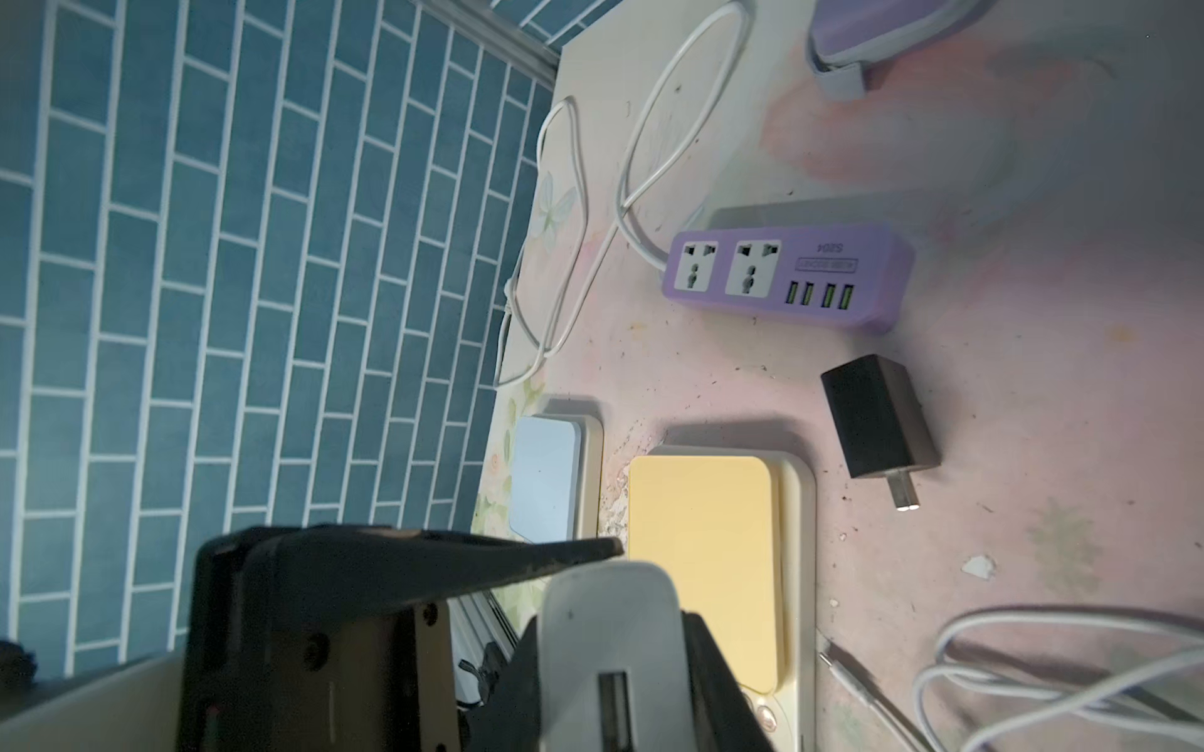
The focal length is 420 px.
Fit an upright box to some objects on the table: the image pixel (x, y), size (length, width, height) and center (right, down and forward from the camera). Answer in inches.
- black USB adapter: [882, 430], [2.6, 1.2, 1.6], [5.7, 1.1, 8.2] in
- purple power strip: [850, 276], [6.1, 2.1, 1.2], [4.4, -2.4, 11.1] in

